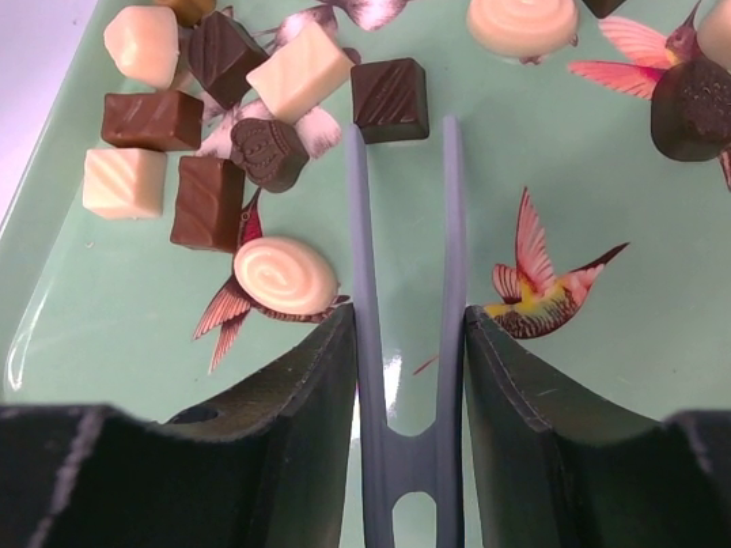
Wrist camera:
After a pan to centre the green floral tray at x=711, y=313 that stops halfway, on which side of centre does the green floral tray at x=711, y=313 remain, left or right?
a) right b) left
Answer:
a
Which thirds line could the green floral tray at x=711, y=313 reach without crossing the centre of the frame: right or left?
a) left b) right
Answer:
b
